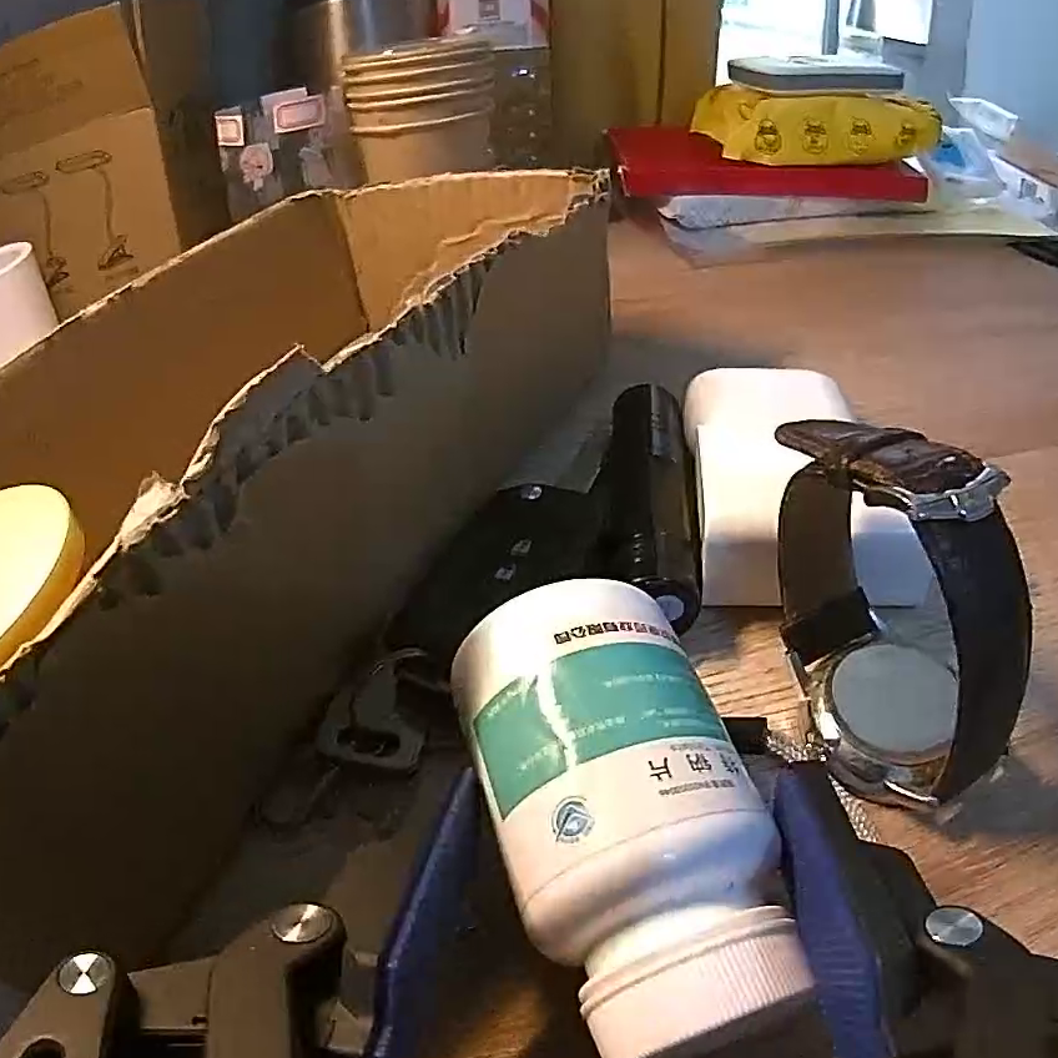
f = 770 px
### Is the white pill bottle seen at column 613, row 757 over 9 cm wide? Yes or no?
No.

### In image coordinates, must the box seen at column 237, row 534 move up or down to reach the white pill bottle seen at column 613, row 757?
down

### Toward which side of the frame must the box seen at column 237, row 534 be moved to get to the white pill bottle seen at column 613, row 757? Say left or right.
right

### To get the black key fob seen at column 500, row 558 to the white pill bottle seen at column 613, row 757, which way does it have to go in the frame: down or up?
down

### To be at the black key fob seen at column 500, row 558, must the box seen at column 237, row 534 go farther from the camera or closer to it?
farther

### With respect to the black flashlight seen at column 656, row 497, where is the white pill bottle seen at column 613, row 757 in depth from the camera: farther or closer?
closer

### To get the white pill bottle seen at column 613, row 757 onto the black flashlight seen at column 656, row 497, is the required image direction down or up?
up

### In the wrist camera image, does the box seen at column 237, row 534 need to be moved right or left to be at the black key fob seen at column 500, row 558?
right

